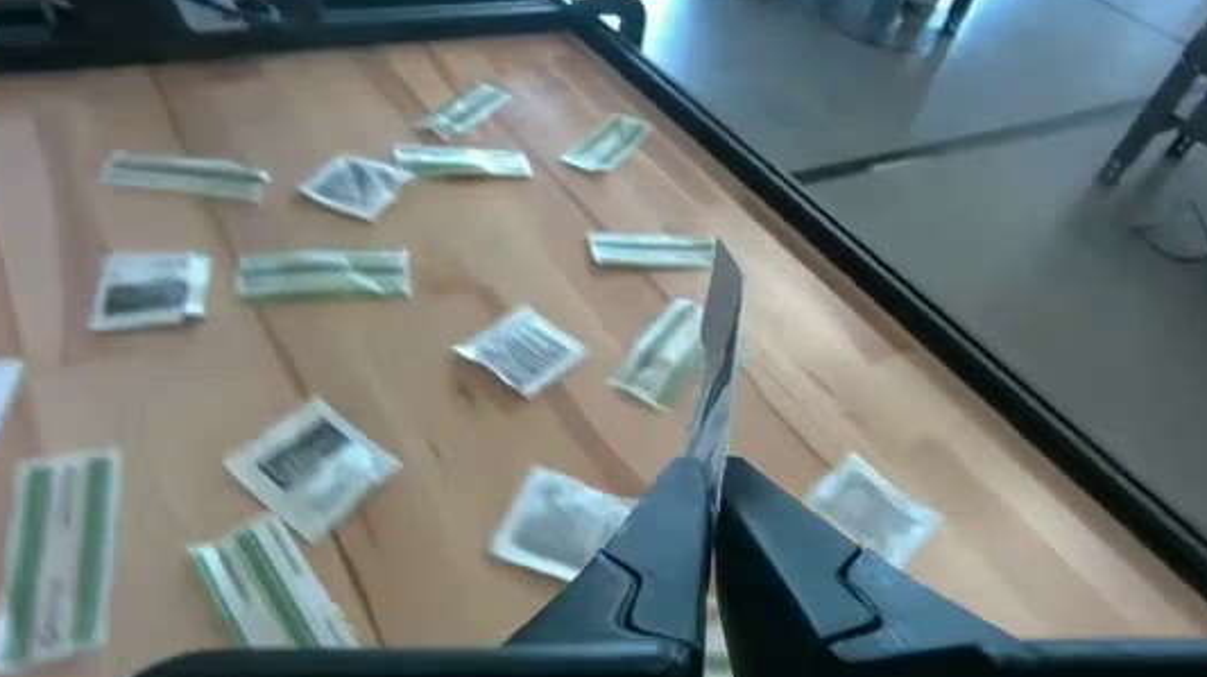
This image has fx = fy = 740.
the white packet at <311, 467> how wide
5.1 cm.
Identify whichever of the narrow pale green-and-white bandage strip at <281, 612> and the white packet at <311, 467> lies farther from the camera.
The white packet.
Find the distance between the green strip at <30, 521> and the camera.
28.6 cm.
